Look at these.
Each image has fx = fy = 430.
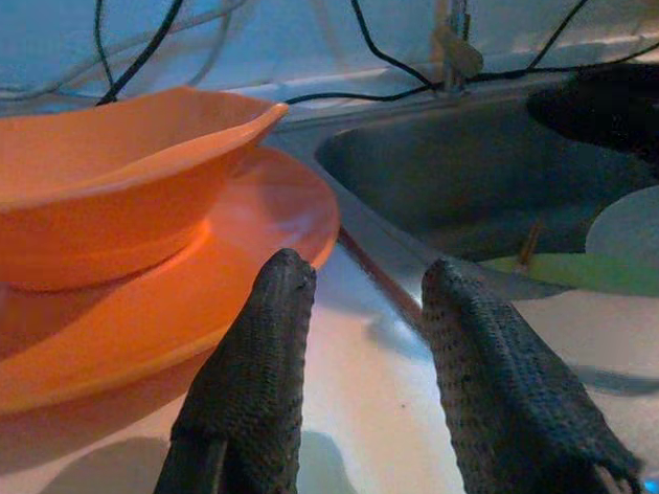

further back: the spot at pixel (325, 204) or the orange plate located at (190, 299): The spot at pixel (325, 204)
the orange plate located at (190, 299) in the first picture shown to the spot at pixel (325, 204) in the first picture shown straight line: 8.2 centimeters
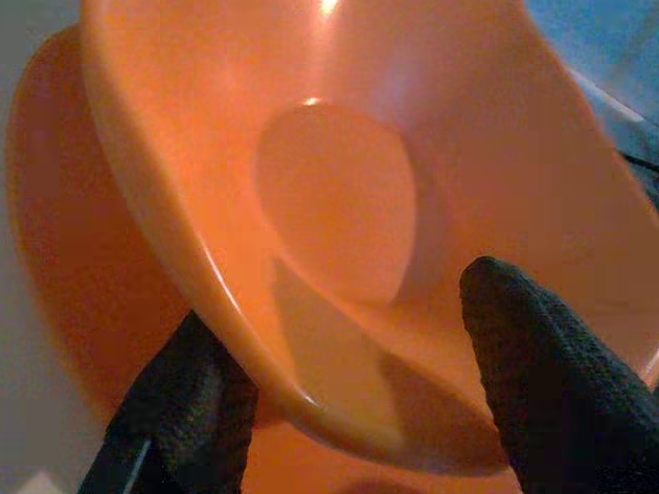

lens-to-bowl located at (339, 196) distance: 15.2 centimeters
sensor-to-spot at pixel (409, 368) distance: 9.0 centimeters
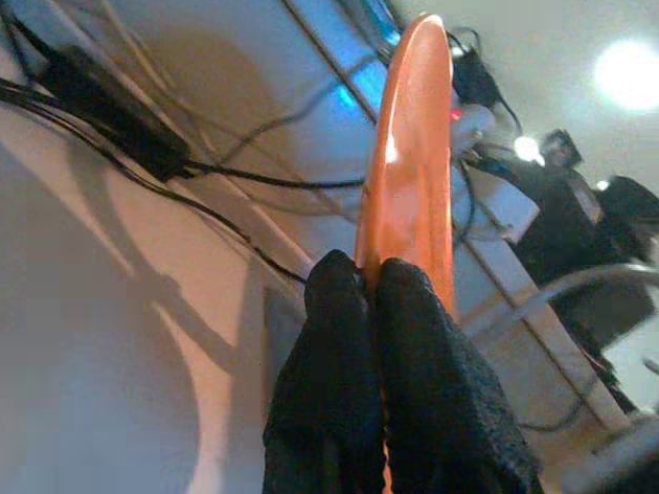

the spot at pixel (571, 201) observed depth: 60.5 centimeters
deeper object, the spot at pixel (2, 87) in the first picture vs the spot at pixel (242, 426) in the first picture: The spot at pixel (2, 87) in the first picture
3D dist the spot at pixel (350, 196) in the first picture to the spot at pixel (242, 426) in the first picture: 20.2 centimeters
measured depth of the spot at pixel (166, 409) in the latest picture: 21.9 centimeters
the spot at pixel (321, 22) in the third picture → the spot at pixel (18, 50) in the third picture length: 24.4 centimeters
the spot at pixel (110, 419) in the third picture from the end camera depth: 12.9 centimeters
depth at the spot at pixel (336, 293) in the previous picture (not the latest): 13.0 centimeters
